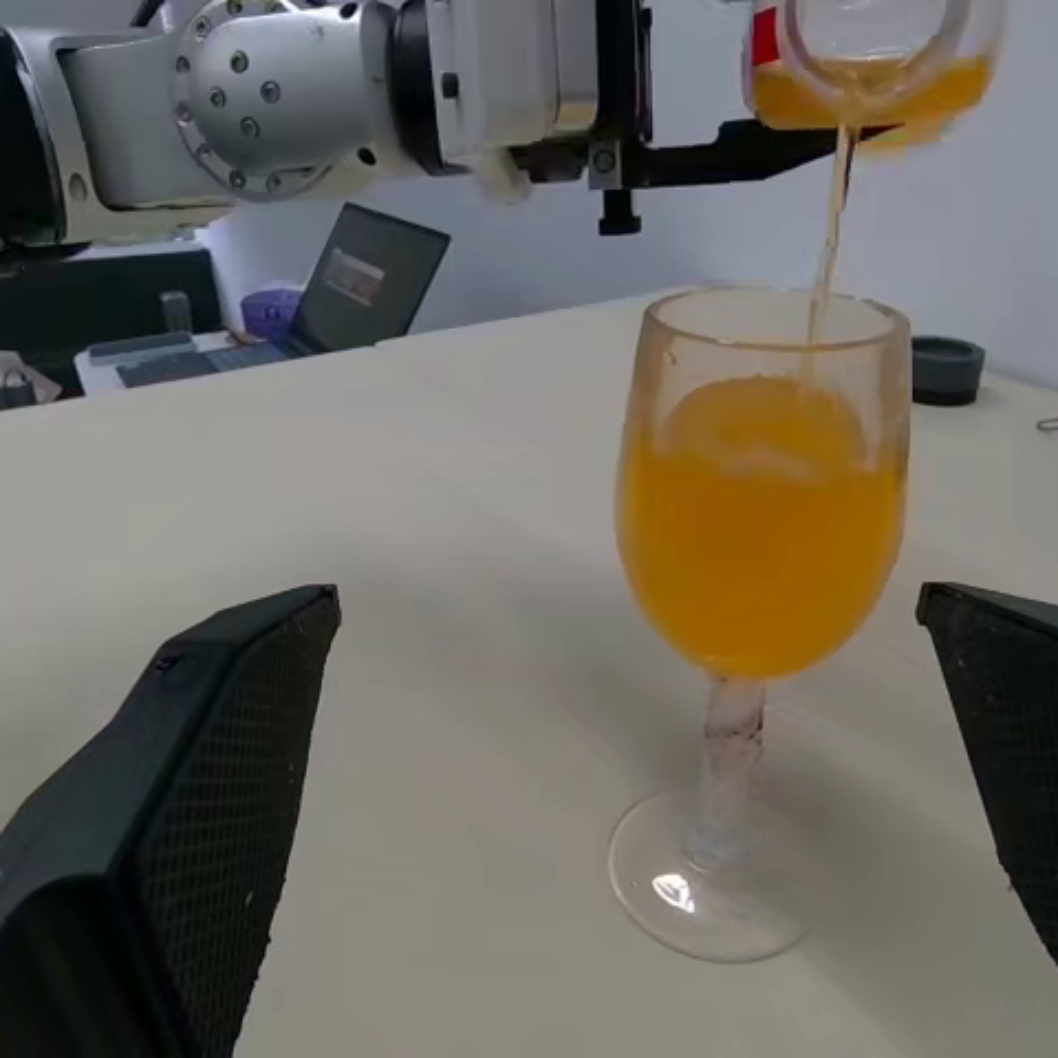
- Starting from the centre of the picture, which direction leads away from the drink, left or right?
- left
- To get the drink out of the picture by the shortest sideways route, do I slide it left or right?
- right
- Which is safer from a crop that removes the top part of the photo, the bottle seen at (909, 65) or the drink?
- the drink
